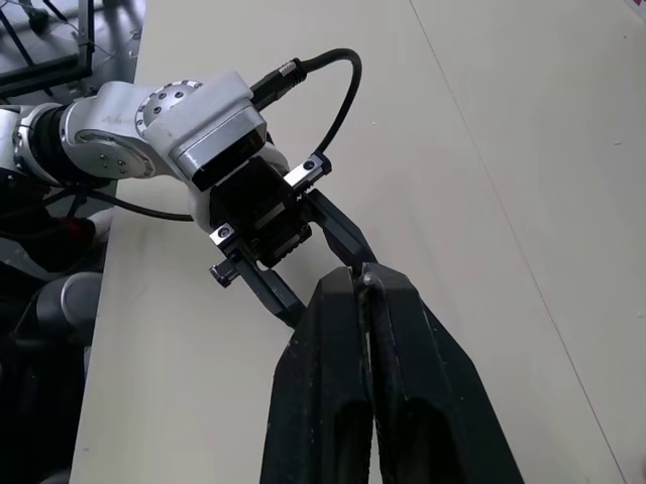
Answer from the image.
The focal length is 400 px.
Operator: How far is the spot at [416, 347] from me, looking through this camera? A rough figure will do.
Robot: 0.07m
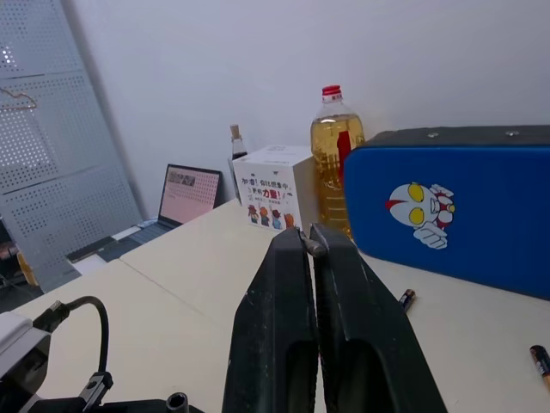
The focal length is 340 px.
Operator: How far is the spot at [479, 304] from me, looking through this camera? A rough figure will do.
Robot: 0.45m
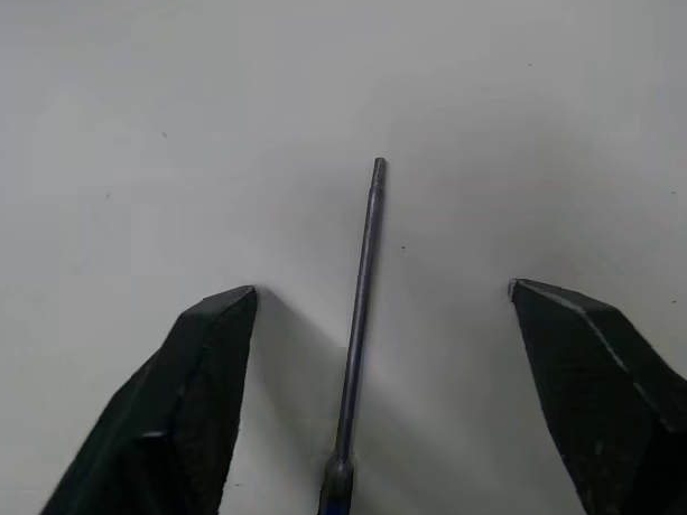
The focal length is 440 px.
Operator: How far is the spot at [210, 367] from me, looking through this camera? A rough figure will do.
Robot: 0.07m
